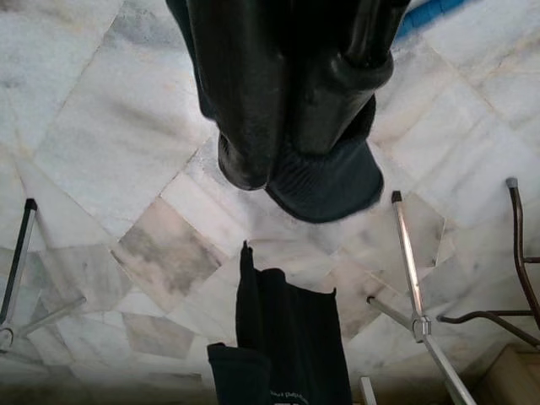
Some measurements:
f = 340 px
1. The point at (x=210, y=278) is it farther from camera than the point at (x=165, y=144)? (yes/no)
Yes
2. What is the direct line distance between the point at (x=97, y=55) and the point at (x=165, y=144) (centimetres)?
24.5cm
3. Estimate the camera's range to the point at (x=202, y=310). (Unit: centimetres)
121.5cm
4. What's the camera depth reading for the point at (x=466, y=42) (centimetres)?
77.8cm
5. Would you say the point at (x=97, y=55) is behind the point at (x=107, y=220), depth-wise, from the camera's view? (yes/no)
No
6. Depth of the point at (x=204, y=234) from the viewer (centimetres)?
102.8cm
